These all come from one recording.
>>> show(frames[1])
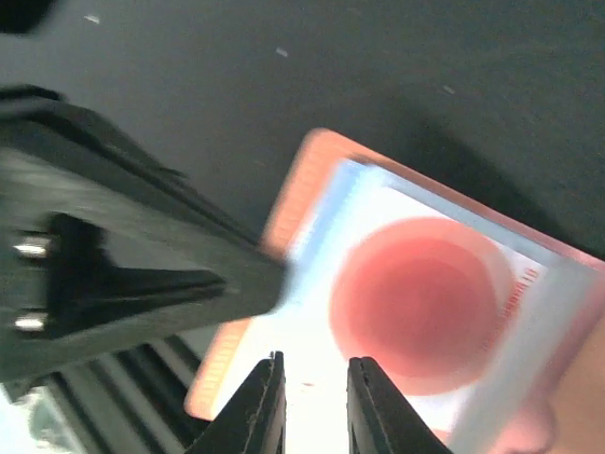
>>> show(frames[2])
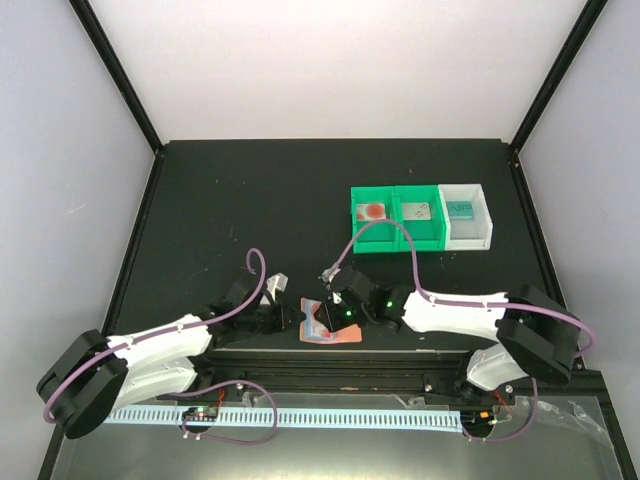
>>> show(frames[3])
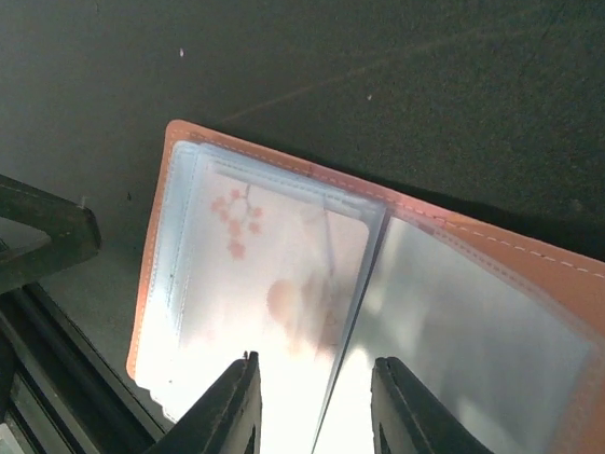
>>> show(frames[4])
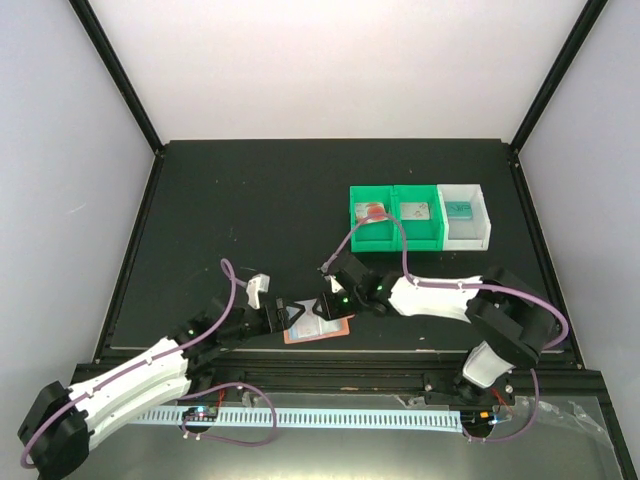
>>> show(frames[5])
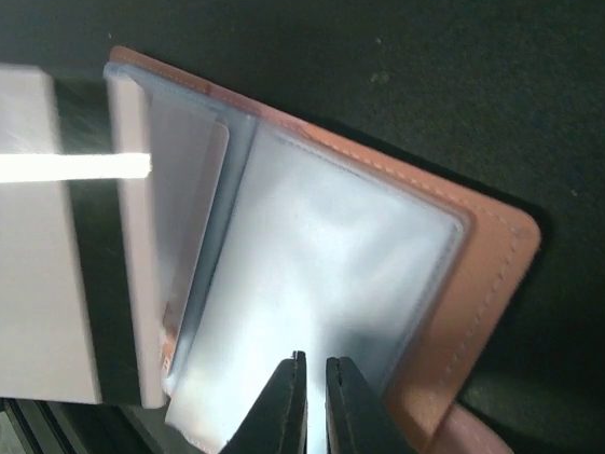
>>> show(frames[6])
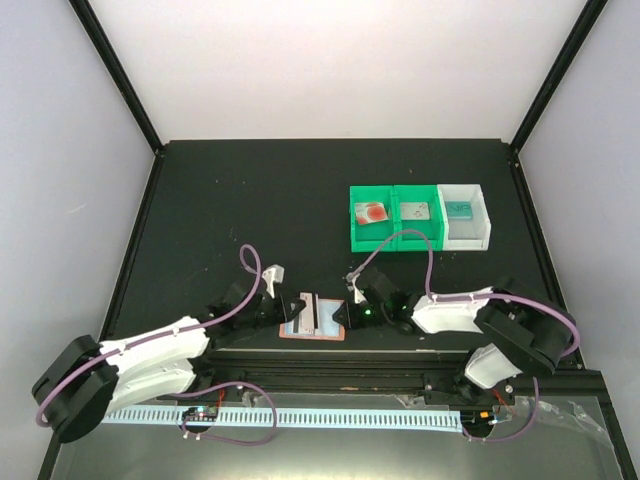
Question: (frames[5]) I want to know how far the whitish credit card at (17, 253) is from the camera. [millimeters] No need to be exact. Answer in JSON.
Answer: {"value_mm": 95}

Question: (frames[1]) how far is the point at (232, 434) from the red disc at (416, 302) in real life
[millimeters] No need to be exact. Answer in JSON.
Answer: {"value_mm": 77}

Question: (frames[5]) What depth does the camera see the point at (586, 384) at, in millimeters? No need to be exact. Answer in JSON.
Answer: {"value_mm": 71}

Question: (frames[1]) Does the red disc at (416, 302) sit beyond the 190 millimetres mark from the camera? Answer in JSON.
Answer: {"value": false}

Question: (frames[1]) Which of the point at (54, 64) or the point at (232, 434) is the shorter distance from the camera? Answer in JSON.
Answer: {"value": "point at (232, 434)"}

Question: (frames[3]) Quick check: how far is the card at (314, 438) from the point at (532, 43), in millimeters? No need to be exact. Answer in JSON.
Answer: {"value_mm": 113}

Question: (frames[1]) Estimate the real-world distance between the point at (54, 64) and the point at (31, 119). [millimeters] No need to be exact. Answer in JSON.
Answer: {"value_mm": 235}

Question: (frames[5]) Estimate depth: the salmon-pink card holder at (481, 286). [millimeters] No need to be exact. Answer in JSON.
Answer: {"value_mm": 78}

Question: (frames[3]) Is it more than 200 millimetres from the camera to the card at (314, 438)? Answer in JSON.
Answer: {"value": false}

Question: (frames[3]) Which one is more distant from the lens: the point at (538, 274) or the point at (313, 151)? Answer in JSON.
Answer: {"value": "point at (313, 151)"}

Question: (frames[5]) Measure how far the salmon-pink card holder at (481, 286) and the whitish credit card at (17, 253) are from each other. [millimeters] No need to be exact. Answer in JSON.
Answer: {"value_mm": 100}

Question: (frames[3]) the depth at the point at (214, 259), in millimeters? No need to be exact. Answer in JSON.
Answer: {"value_mm": 131}

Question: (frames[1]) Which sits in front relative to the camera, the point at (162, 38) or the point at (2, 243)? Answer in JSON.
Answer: {"value": "point at (2, 243)"}

